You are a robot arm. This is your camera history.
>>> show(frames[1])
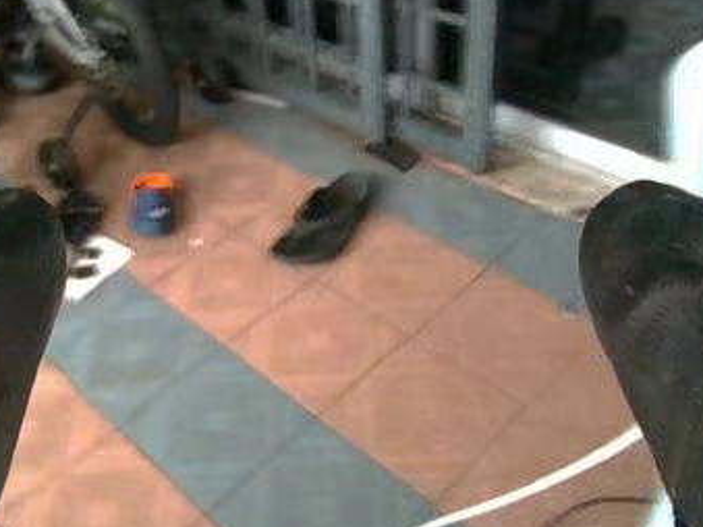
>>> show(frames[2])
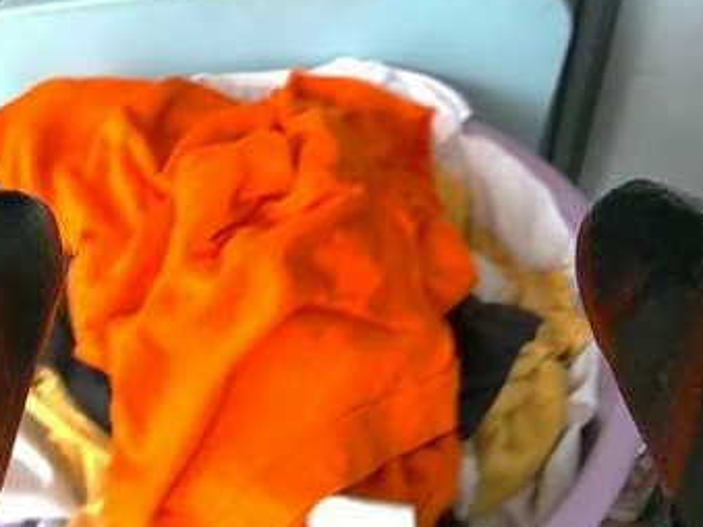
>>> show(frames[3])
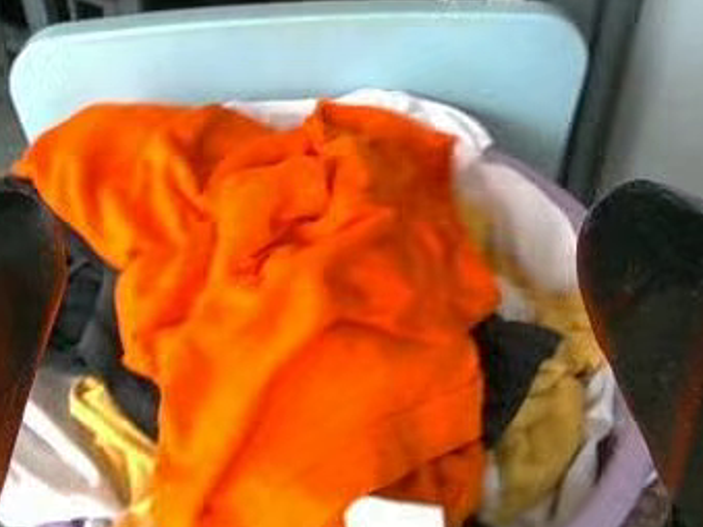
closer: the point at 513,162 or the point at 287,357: the point at 287,357
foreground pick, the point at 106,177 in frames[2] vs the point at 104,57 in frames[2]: the point at 106,177 in frames[2]
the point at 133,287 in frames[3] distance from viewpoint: 0.35 m
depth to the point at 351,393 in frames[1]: 1.20 m
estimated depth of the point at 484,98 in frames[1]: 1.39 m
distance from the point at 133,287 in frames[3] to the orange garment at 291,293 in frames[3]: 0.07 m
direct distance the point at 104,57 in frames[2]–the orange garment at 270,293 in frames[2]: 0.29 m
